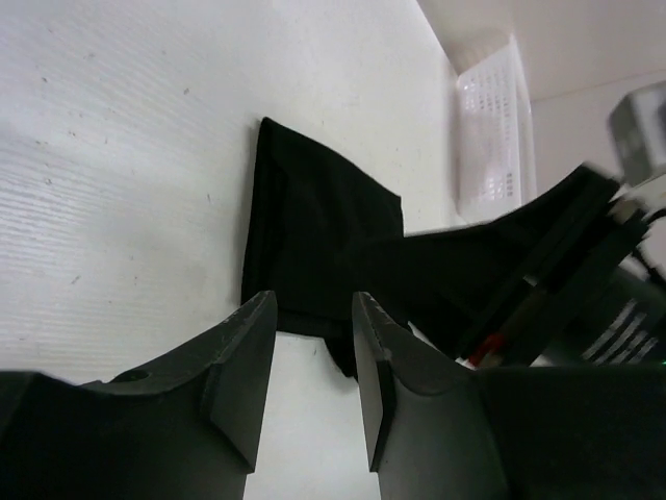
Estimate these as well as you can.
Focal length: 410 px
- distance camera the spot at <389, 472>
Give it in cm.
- 7.1 cm from the camera.
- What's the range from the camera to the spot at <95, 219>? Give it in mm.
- That's 195 mm.
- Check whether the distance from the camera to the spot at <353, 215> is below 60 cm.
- yes
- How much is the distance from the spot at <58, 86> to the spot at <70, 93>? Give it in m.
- It comes to 0.005 m.
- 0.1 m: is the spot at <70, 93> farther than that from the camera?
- yes
